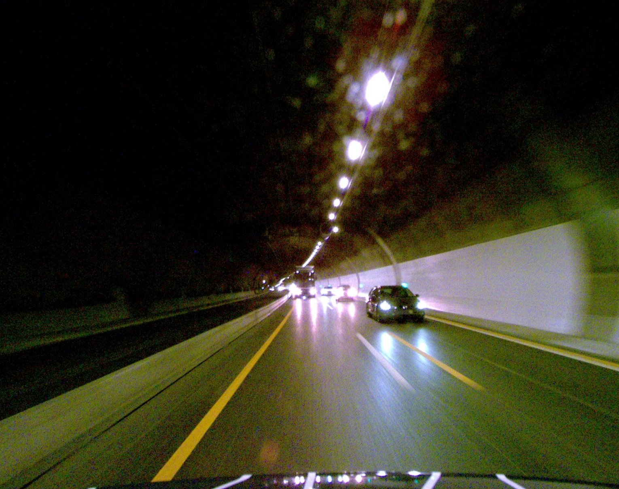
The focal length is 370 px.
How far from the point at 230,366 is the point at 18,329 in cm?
900

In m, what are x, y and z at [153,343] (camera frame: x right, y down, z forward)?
(-4.83, 3.09, 11.16)

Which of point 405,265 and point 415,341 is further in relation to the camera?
point 405,265

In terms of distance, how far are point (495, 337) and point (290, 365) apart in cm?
643

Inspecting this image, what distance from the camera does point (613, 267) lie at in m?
8.48

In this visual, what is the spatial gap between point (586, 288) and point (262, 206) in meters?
23.3

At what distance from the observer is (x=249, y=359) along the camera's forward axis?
8207 millimetres

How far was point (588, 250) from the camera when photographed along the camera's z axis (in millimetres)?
9177

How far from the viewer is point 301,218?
119ft

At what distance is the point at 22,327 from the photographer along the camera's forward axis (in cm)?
1207

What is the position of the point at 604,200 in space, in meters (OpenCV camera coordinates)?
(6.56, -0.96, 8.30)

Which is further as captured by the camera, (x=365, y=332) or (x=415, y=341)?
(x=365, y=332)

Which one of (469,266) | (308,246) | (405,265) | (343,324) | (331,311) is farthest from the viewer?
(308,246)

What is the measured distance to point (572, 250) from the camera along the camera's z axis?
9.71m

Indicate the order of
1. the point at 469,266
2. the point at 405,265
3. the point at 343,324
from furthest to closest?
the point at 405,265, the point at 469,266, the point at 343,324

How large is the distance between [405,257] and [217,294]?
2164cm

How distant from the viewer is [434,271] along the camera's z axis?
20.6 m

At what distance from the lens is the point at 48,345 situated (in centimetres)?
1129

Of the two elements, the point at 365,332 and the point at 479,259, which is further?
the point at 479,259

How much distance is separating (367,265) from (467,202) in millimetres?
26853

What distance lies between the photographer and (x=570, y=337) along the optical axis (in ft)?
30.7

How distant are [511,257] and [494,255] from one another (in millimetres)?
1036

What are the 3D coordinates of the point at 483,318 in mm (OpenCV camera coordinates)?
(6885, 2935, 14227)
